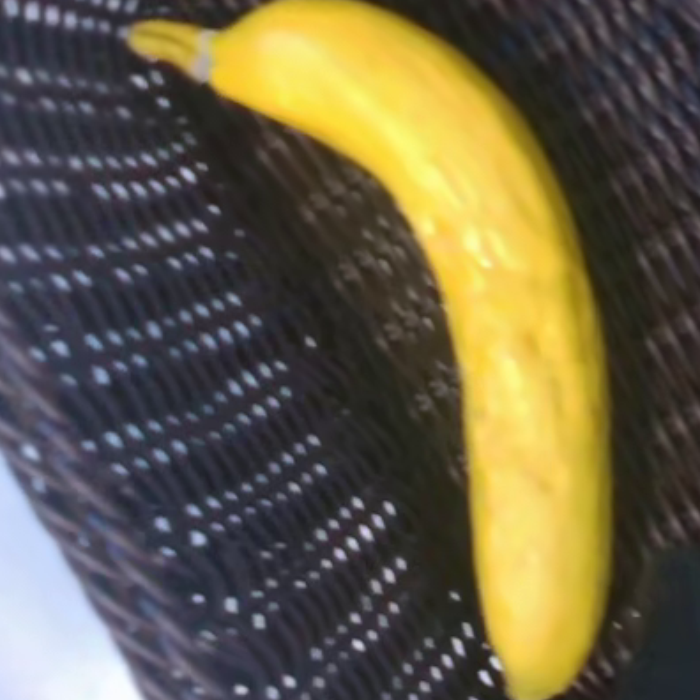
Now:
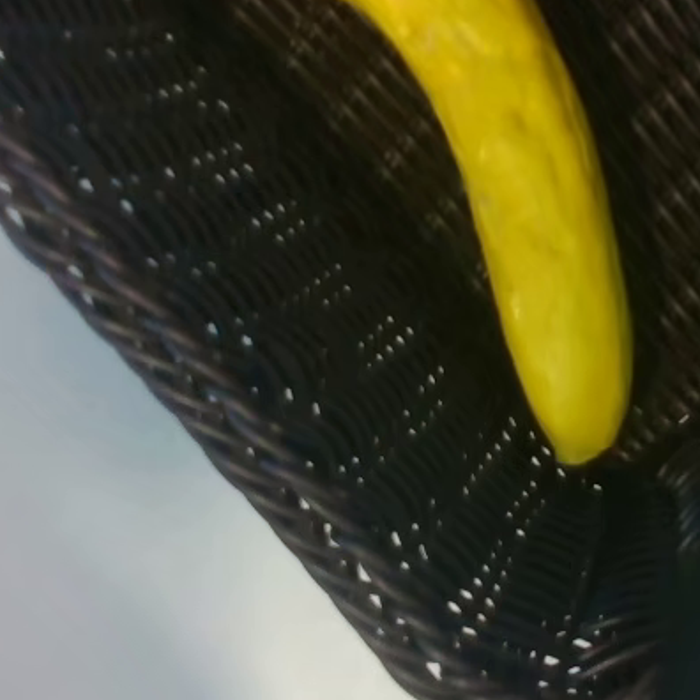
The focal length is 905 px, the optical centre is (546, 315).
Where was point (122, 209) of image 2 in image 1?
[93, 379]
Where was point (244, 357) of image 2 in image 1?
[190, 565]
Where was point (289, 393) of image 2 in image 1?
[230, 603]
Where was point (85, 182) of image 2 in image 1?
[59, 345]
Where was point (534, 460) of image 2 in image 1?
[482, 675]
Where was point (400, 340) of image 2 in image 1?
[363, 530]
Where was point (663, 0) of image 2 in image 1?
out of view
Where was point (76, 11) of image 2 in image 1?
[90, 137]
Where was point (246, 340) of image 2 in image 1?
[196, 537]
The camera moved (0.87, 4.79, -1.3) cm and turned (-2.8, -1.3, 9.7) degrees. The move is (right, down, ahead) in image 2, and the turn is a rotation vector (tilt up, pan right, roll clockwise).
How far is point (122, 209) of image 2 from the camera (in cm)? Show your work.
In image 1: (93, 379)
Lens distortion: small
With the camera's turn undone = (93, 379) rotated by (2.8, 1.3, -9.7) degrees = (133, 407)
Parallax in y = 407 − 209 = 198 px
Pixels from centre = 407 − 315 = 92 px
Depth = (focal length × move down − pixels from centre × move ahead) / parallax = (905 × 4.79 − 92 × (-1.3)) / 198 = (4334.95 − (-119.6)) / 198 = 4454.55 / 198 = 22.5 cm
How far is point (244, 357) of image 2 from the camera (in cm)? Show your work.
In image 1: (190, 565)
Lens distortion: small
With the camera's turn undone = (190, 565) rotated by (2.8, 1.3, -9.7) degrees = (260, 570)
Parallax in y = 570 − 357 = 213 px
Pixels from centre = 570 − 315 = 255 px
Depth = (focal length × move down − pixels from centre × move ahead) / parallax = (905 × 4.79 − 255 × (-1.3)) / 213 = (4334.95 − (-331.5)) / 213 = 4666.45 / 213 = 21.9 cm
